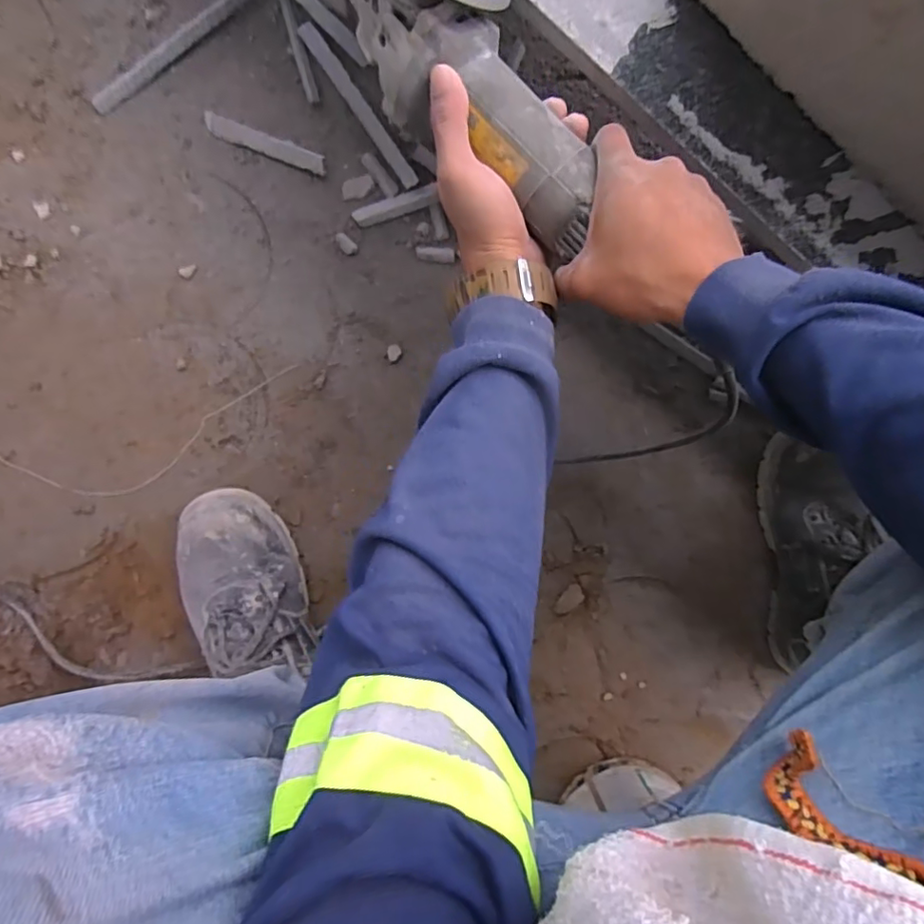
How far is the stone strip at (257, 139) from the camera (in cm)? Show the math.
Endpoints: (204, 121), (325, 167)
Physical size ≈ 13.1 cm
Size in pixels = sqrt((325 - 204)^2 + (167 - 121)^2) = 129 px
Focal length ≈ 570 px
Depth = focal length * physical size / size in pixels = 570 * 13.1 / 129 = 57.9 cm
